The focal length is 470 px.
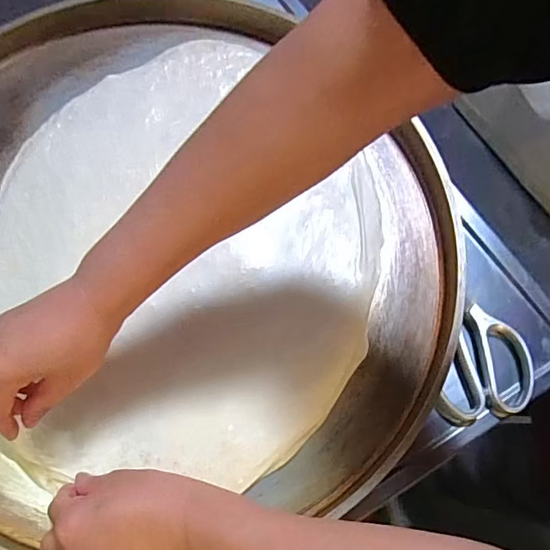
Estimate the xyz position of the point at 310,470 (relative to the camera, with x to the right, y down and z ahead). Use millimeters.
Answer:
(31, 174, 398)

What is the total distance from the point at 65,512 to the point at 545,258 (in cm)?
149.5

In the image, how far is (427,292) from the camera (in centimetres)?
47.3

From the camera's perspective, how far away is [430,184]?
47.9cm

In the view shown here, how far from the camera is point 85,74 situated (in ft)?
1.753

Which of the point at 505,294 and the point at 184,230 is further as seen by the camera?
the point at 505,294

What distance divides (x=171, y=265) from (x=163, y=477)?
5.74 inches

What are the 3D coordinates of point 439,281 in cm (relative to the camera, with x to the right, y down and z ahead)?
(15.6, 1.0, 47.7)

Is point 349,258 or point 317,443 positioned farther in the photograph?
point 349,258

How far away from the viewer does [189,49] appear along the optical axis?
549 mm

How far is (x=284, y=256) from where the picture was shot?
17.98 inches

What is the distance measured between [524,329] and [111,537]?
443 mm

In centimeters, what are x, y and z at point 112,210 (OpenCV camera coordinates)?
(-16.3, -6.2, 46.5)

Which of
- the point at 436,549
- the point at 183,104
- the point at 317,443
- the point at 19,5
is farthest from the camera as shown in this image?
the point at 19,5

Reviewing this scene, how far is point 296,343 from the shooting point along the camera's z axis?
43.7cm

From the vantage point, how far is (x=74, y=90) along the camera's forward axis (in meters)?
0.520

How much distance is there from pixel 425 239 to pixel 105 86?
1.212 feet

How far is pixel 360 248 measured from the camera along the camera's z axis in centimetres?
45.7

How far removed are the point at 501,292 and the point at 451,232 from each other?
0.102 m

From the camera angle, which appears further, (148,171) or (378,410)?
(148,171)

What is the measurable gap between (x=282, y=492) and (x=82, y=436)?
183mm

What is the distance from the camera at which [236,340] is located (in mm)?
432

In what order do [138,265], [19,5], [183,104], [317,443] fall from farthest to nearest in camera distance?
[19,5] → [183,104] → [317,443] → [138,265]
